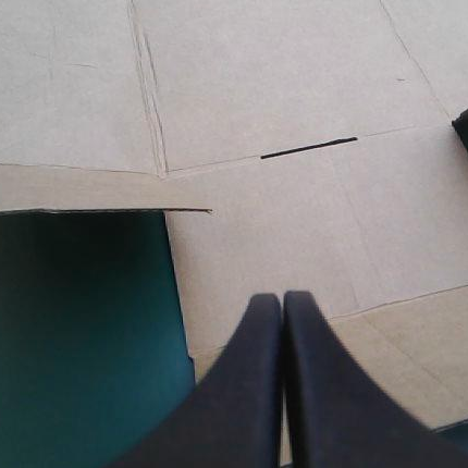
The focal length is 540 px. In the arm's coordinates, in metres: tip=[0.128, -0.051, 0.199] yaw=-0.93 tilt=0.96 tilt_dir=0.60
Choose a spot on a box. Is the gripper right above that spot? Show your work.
Box: at (282, 65)
Spot straight below the gripper: (265, 439)
Gap right in the image ≈ 0.013 m
Gap up in the image ≈ 0.227 m
Image right, in the arm's axes = (cos(yaw), sin(yaw)) = (cos(-0.93), sin(-0.93)) = (0.598, -0.802)
Image up, in the arm's axes = (-sin(yaw), cos(yaw)) = (0.802, 0.598)
Move = gap right * image right + gap up * image up = 0.013 * (0.598, -0.802) + 0.227 * (0.802, 0.598) = (0.190, 0.125) m
Target = tip + move = (0.128, -0.051) + (0.190, 0.125) = (0.318, 0.074) m
Length of the move = sqrt(0.190^2 + 0.125^2) = 0.227 m
Lined up (within 0.02 m)? 0.227 >= 0.02, so no
